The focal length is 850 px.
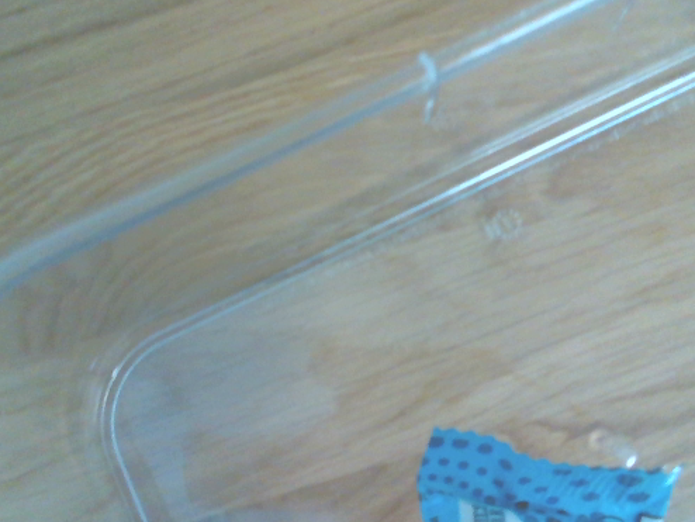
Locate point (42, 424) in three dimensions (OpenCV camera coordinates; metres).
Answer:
(-0.081, 0.043, 0.227)

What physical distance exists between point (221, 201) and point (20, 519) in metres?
0.099

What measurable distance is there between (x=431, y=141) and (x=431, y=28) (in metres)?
0.032

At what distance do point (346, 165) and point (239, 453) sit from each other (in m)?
0.084

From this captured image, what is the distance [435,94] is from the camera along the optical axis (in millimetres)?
238

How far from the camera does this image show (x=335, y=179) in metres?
0.236

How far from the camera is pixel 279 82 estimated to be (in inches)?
9.30

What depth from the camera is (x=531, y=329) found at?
236 mm

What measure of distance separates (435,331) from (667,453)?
7.0cm

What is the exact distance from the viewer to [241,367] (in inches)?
9.10

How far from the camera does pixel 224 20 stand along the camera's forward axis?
0.236 metres

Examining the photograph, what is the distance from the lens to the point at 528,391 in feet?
0.771

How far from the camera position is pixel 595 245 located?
0.239 meters

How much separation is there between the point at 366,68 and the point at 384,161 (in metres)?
0.027

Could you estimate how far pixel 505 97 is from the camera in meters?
0.240

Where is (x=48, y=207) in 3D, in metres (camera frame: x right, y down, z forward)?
(-0.081, -0.015, 0.230)

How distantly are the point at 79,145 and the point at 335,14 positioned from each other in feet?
0.261

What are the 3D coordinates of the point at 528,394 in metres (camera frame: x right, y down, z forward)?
(0.049, 0.036, 0.235)
